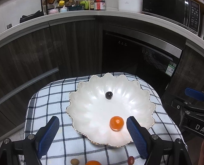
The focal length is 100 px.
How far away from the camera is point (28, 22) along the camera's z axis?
33.1cm

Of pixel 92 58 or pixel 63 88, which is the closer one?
pixel 63 88

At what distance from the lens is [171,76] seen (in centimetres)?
46.6

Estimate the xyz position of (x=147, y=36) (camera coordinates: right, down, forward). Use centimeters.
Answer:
(27.0, -27.4, 47.4)

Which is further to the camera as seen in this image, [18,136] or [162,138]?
[18,136]

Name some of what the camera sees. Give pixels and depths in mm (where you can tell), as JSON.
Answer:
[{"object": "small dark fruit", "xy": [108, 94], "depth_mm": 371}, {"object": "small orange fruit", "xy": [116, 122], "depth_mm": 262}, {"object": "red fruit", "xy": [130, 160], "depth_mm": 194}, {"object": "oven", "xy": [141, 55], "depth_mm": 572}, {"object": "microwave", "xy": [170, 5]}, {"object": "rice cooker", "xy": [130, 2]}]

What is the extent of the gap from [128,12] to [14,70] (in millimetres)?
772

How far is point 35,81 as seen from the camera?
1.856ft

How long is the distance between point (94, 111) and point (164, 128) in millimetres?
280

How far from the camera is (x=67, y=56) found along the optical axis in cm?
67.4

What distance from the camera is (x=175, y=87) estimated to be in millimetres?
459

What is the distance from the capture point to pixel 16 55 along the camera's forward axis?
0.385 m

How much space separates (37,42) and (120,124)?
0.611m

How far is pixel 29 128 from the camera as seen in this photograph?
24.4 cm

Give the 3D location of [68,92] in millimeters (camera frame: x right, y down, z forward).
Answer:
(-146, 43, 402)

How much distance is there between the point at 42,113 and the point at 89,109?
0.615 ft

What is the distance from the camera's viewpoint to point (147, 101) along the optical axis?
315mm

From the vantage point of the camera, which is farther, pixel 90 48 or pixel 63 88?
pixel 90 48
